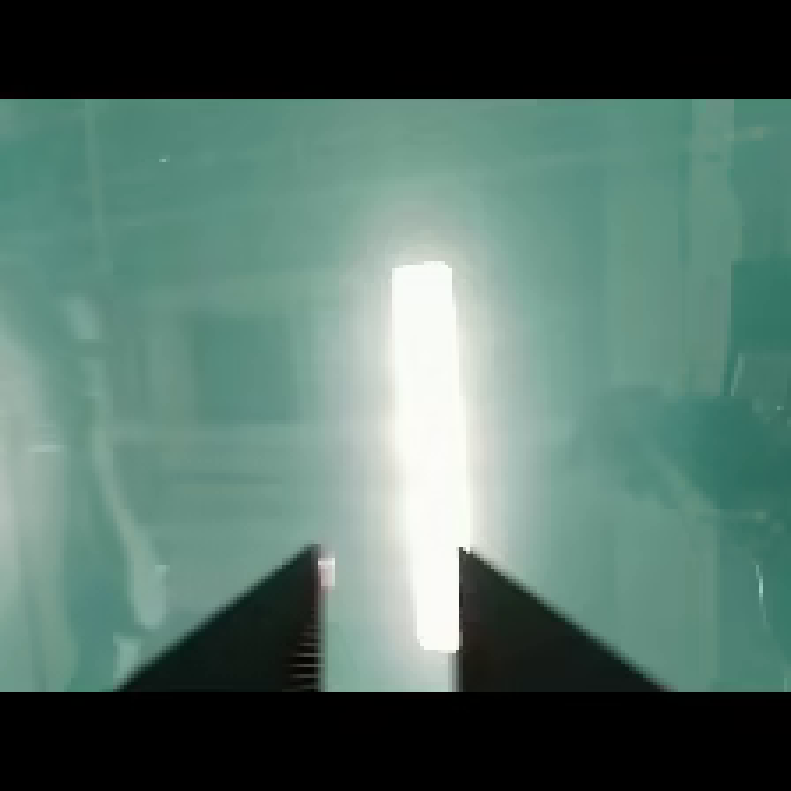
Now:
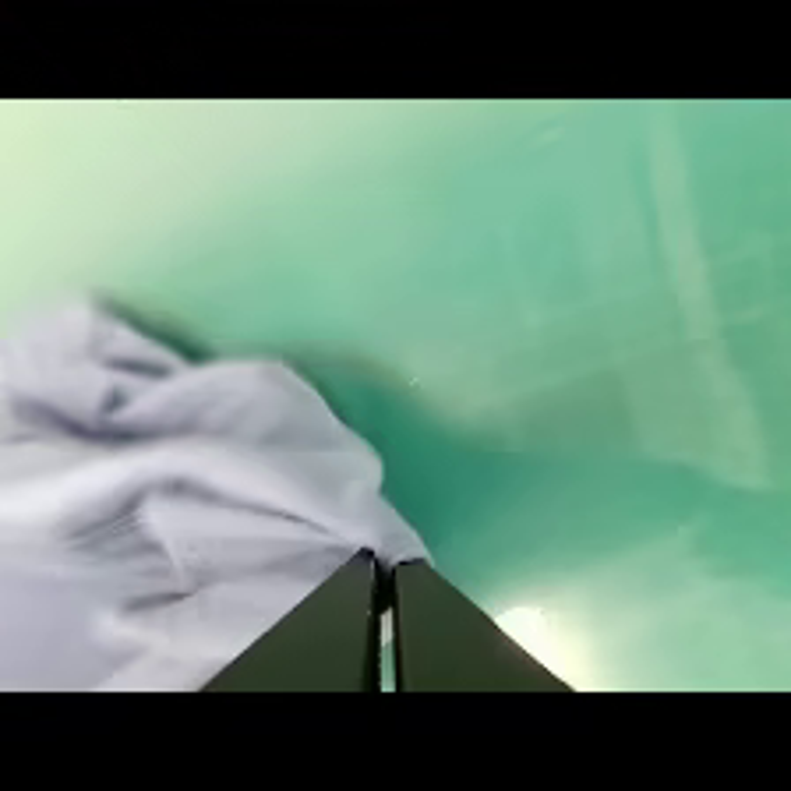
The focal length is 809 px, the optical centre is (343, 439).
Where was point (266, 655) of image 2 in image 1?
on the gripper
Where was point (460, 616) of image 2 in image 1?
on the gripper
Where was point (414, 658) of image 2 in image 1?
on the gripper
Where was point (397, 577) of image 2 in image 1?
on the gripper
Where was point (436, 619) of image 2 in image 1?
on the gripper
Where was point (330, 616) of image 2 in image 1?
on the gripper
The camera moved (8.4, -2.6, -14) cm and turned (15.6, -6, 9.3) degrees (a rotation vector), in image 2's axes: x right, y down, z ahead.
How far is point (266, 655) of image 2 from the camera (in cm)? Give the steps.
In image 1: it moves with the camera, so can't triangulate
Depth ≈ 11.3 cm
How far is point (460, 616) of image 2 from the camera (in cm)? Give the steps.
In image 1: it moves with the camera, so can't triangulate
Depth ≈ 12.8 cm
